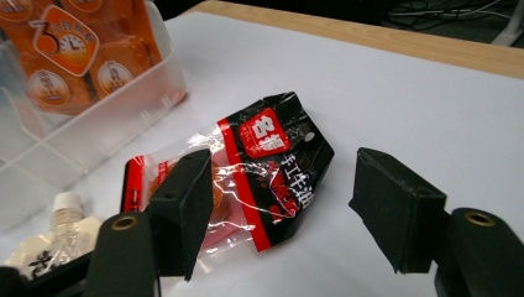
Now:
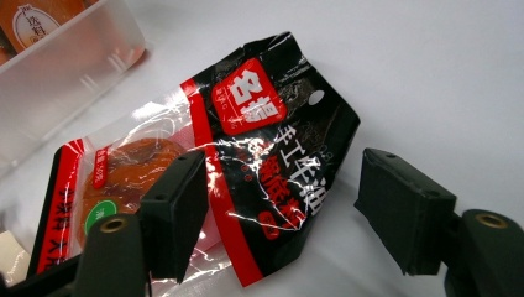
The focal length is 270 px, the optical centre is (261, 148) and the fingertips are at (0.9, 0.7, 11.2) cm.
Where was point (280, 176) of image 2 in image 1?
[284, 184]
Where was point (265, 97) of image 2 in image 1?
[276, 134]
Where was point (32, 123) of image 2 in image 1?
[103, 143]
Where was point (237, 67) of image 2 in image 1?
[258, 113]
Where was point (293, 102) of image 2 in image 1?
[295, 138]
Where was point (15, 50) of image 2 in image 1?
[95, 89]
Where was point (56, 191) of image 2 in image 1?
[127, 191]
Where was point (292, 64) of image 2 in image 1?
[295, 114]
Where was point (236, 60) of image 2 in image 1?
[257, 107]
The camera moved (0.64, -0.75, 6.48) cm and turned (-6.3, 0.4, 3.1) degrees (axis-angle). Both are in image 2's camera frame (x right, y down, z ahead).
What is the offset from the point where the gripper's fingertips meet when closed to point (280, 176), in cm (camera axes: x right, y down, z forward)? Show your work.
Same point in image 1: (284, 184)
Lens distortion: small
Corrected for the turn = (284, 184) rotated by (6.3, -0.4, -3.1) degrees = (283, 153)
Shift in y = 153 - 176 = -23 px
Pixels from centre = 153 - 148 = 5 px
Depth = (focal length · move down - pixels from centre · move ahead) / shift = (270 · (-0.75) - 5 · 6.48) / (-23) = (-202.5 - 32.4) / (-23) = -234.9 / (-23) = 10.2 cm
Right of the camera = (x - centre x) · depth / focal length = (280 - 261) · 10.2 / 270 = 0.7 cm
Down from the camera = (y - centre y) · depth / focal length = (176 - 148) · 10.2 / 270 = 1.1 cm
Offset = (right, down, depth) - fingertips = (0.7, 1.1, 10.2) - (0.9, 0.7, 11.2) = (-0.2, 0.4, -1.0) cm
Between the fingers? yes
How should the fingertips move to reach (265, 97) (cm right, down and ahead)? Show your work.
Same point in image 1: (276, 134)
Lens distortion: small
Corrected for the turn = (276, 134) rotated by (6.3, -0.4, -3.1) degrees = (273, 103)
Shift in x = 273 - 265 = 8 px, too small to triangulate
Depth ≈ 13.4 cm
Right of the camera = (x - centre x) · depth / focal length = (265 - 261) · 13.4 / 270 = 0.2 cm
Down from the camera = (y - centre y) · depth / focal length = (97 - 148) · 13.4 / 270 = -2.5 cm
Offset = (right, down, depth) - fingertips = (0.2, -2.5, 13.4) - (0.9, 0.7, 11.2) = (-0.7, -3.2, 2.2) cm
Between the fingers? no
